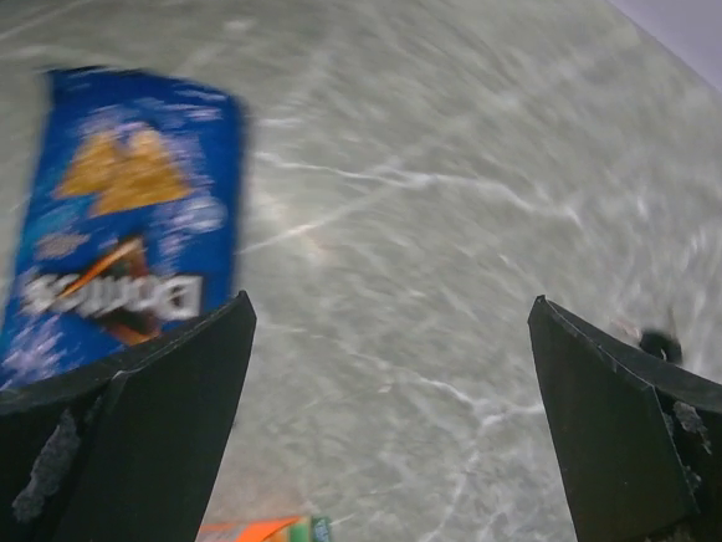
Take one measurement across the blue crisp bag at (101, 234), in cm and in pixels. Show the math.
Physical size ≈ 16.9 cm
Endpoints: (25, 220), (233, 259)
Size in the image = sqrt((233 - 25)^2 + (259 - 220)^2) = 212 px
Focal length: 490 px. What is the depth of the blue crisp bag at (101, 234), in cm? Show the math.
Depth = focal length * physical size / size in the image = 490 * 16.9 / 212 = 39.1 cm
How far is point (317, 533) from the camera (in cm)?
37.3
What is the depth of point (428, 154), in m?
0.452
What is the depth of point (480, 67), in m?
0.475
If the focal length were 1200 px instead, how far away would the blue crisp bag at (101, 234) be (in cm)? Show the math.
Depth = focal length * physical size / size in the image = 1200 * 16.9 / 212 = 95.7 cm
